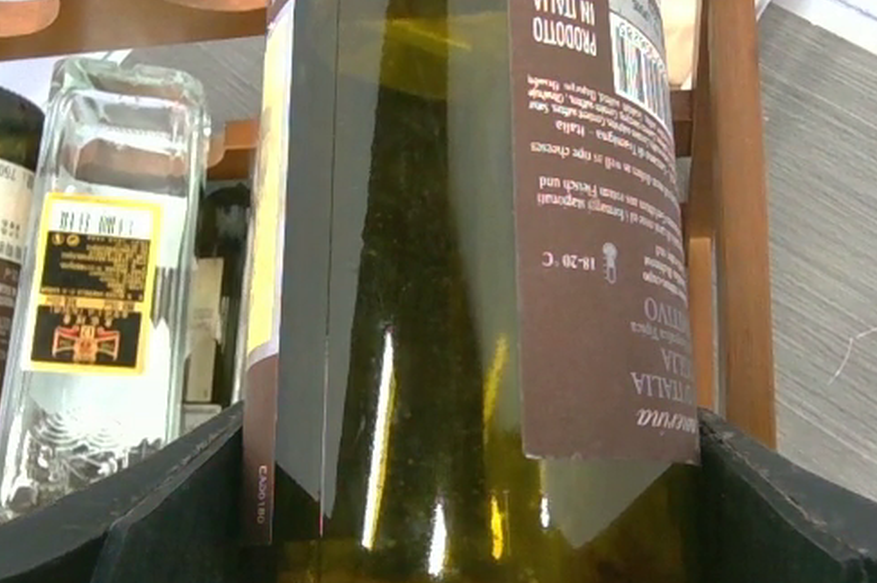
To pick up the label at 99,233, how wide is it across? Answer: About 4.4 cm
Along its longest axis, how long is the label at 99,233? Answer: About 7.2 cm
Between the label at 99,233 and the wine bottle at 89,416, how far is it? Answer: About 7.4 cm
